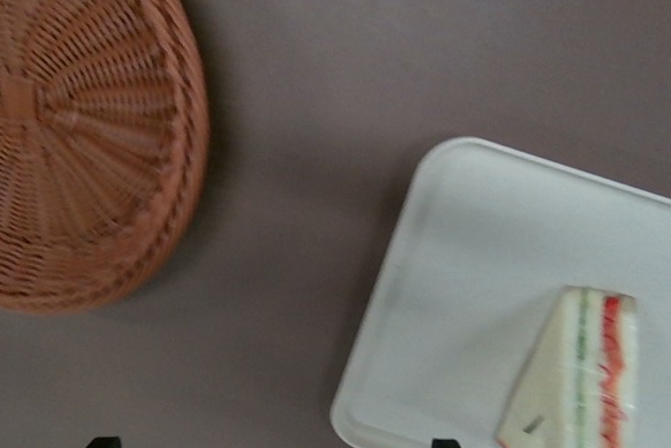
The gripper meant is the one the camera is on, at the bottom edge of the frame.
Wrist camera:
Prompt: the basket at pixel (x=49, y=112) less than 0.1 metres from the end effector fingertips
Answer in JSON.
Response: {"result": false}

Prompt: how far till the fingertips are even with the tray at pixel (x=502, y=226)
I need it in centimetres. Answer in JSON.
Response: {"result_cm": 20.7}

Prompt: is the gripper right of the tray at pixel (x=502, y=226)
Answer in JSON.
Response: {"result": false}

